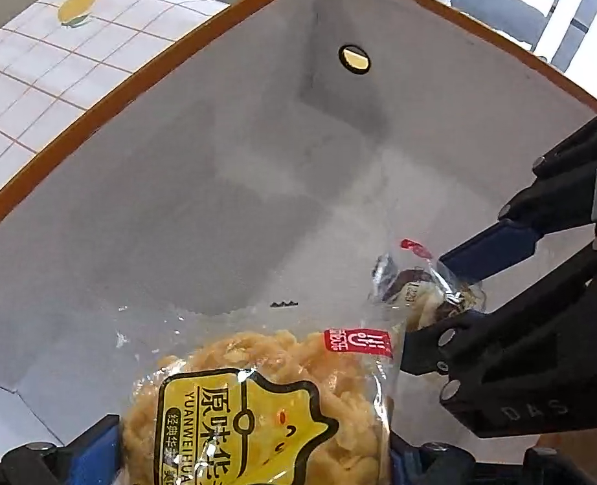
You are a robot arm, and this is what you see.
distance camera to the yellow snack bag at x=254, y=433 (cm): 11.3
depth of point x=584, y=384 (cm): 8.5
